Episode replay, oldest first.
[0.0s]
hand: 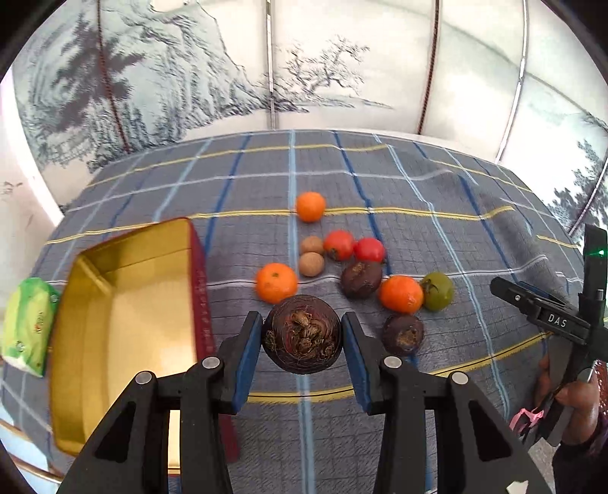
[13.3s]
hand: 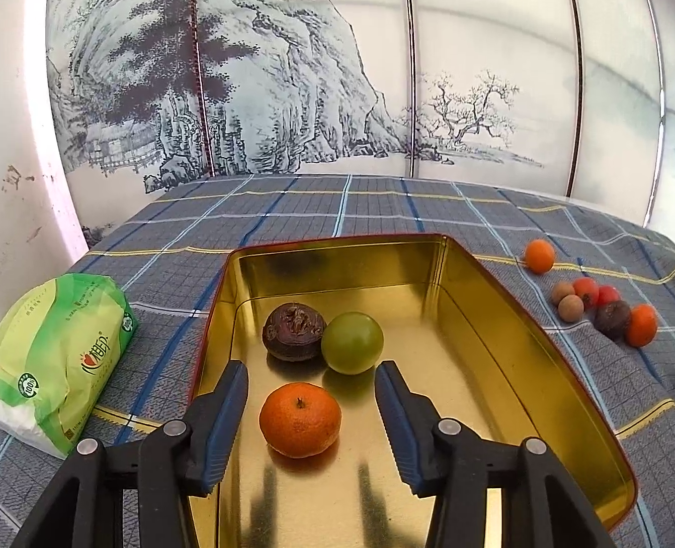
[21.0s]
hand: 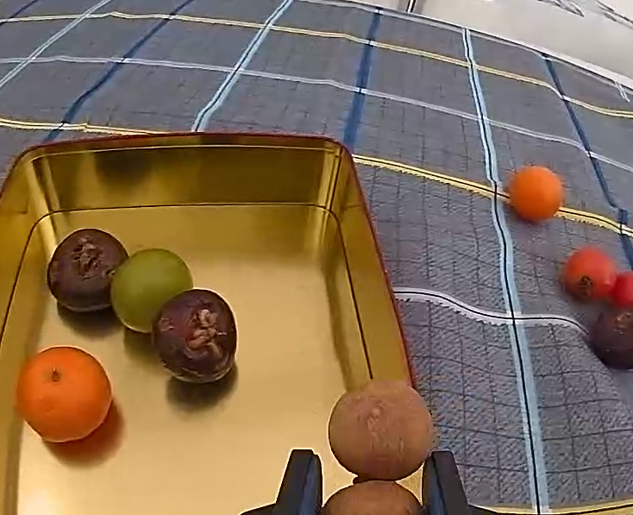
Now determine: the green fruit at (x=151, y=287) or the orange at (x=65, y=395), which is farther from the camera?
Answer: The green fruit.
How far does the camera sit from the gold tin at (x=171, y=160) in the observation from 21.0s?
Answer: Roughly 27.0 cm.
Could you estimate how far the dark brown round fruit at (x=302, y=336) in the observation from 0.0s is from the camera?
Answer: Roughly 10.2 cm.
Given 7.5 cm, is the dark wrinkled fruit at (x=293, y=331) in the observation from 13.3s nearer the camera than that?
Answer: No.
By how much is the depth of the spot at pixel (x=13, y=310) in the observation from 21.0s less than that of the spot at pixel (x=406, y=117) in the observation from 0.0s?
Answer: 38.2 cm.
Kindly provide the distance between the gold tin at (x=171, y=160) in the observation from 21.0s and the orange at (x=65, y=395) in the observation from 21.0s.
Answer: Roughly 13.7 cm.
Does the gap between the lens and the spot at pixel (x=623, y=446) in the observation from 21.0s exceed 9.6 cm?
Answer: Yes.
